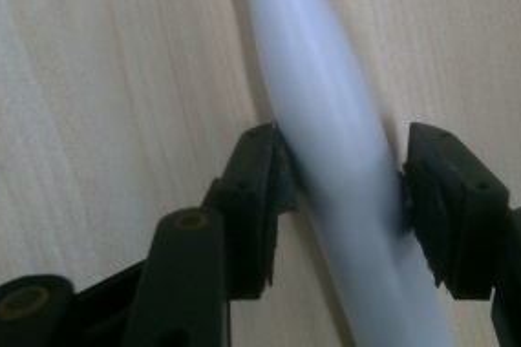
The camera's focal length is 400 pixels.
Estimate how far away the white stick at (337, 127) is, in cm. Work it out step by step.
Physical size ≈ 2.1 cm
Opposite edges: (289, 144), (377, 114)
Size in pixels = √((377 - 289)² + (144 - 114)²) = 93 px
Depth = focal length · physical size / size in pixels = 400 · 2.1 / 93 = 9.0 cm
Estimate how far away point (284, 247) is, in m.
0.106
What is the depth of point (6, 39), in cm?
10.5
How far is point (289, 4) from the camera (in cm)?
8.7
